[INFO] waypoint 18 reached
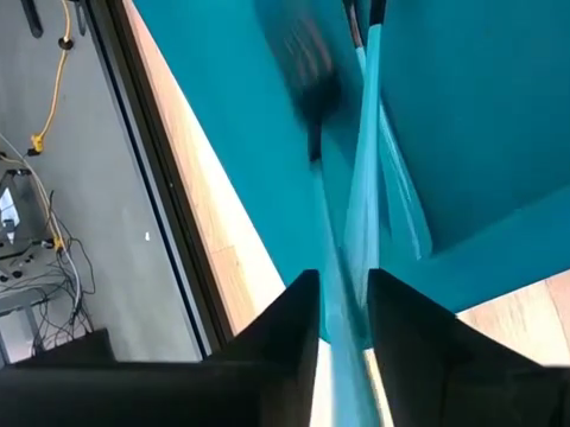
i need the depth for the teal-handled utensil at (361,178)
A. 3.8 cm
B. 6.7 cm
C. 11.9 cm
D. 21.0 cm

C

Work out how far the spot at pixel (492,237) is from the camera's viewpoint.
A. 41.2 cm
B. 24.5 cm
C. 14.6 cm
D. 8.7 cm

C

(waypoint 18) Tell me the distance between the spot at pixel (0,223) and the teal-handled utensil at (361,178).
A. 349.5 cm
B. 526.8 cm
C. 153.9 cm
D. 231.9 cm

A

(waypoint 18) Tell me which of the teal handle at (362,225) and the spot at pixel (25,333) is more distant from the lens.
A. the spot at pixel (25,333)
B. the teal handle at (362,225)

A

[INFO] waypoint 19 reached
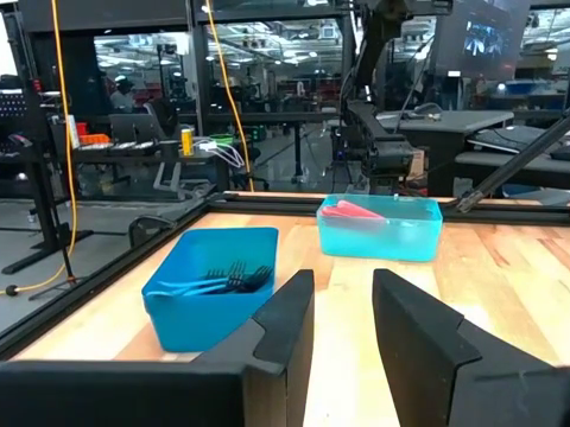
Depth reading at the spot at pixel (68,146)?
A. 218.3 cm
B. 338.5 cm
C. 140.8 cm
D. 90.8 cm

A

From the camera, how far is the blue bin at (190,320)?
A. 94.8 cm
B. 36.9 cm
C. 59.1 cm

B

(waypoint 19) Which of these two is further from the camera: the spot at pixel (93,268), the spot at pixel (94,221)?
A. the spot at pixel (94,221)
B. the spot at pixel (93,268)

A

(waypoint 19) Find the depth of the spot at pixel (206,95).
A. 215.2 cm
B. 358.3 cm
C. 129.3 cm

B

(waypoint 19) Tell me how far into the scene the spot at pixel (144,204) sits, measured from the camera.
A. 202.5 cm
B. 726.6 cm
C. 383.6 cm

C

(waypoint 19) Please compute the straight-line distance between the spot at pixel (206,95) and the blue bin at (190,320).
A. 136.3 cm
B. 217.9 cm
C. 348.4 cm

C

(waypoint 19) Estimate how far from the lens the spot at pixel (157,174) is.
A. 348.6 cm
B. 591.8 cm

A

